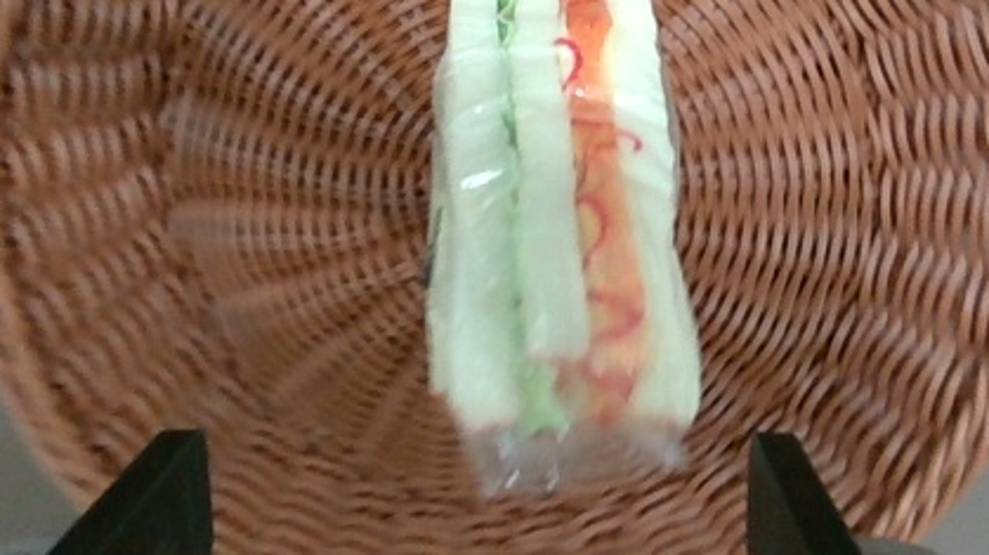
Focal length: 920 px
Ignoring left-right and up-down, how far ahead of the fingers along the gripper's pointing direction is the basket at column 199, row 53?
12.2 cm or so.
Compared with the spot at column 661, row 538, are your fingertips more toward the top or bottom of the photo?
The fingertips are nearer the top of the photo than the spot at column 661, row 538.
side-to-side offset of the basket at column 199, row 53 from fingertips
That's 9.3 cm left.
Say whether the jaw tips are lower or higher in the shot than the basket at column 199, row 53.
In the shot, the jaw tips appear lower than the basket at column 199, row 53.
